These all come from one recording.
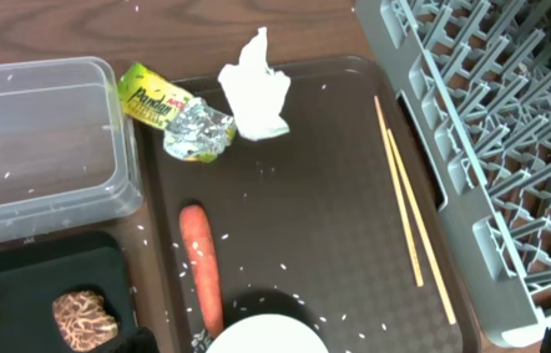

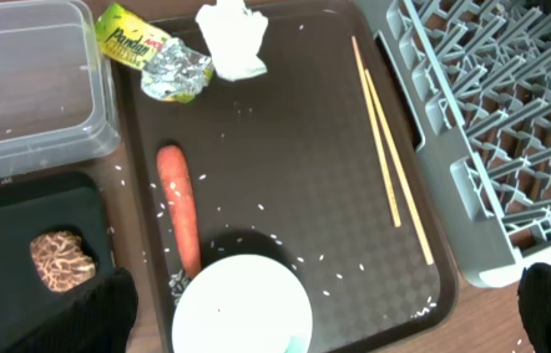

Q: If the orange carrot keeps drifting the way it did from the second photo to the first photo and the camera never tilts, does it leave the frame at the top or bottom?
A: bottom
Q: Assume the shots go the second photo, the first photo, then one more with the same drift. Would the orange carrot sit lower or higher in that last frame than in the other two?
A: lower
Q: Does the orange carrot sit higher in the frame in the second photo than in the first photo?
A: yes
